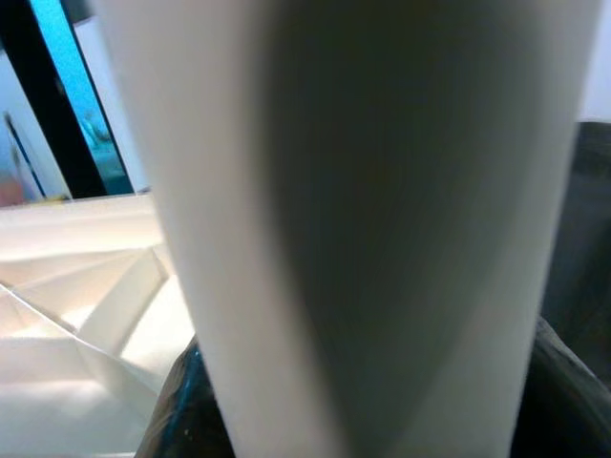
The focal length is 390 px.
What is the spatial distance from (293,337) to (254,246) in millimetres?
13

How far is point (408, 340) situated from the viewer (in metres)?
0.051

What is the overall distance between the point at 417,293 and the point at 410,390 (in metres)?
0.017

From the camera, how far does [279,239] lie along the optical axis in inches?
1.74

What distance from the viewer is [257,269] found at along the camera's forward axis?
0.047 m

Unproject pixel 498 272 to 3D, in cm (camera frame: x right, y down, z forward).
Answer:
(2.6, 0.6, 5.2)

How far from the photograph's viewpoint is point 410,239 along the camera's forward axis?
4.5 cm

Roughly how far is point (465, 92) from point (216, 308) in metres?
0.041

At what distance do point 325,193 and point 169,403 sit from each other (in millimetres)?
44

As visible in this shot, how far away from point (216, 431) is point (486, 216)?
5.2 centimetres

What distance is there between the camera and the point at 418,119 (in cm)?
4.0

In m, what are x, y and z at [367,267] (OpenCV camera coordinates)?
(0.007, 0.005, 0.045)

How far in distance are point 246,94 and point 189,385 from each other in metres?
0.048

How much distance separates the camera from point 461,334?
0.054 m

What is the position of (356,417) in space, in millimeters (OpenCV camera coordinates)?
(7, 29, 57)

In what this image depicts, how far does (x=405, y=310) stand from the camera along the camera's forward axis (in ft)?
0.161

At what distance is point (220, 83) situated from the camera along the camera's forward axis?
41 millimetres

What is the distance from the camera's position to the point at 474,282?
0.051m
